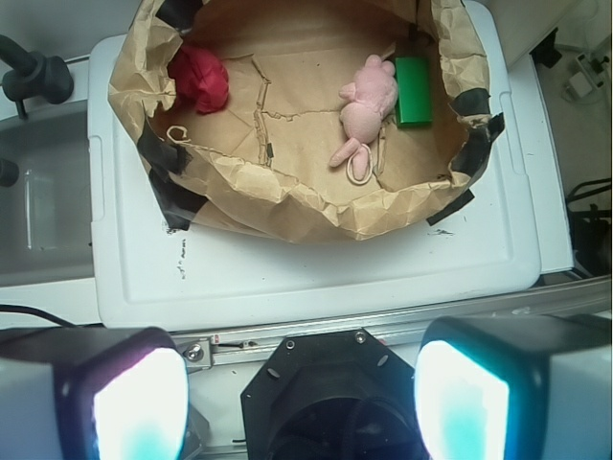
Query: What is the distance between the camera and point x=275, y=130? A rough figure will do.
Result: Depth: 29 cm.
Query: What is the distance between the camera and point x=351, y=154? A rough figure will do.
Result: Depth: 29 cm.
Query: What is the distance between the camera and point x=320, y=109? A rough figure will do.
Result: Depth: 30 cm.
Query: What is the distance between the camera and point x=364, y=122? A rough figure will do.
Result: Depth: 28 cm.
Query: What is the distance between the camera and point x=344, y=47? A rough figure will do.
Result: Depth: 30 cm.
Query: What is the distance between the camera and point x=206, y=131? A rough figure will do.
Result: Depth: 29 cm.
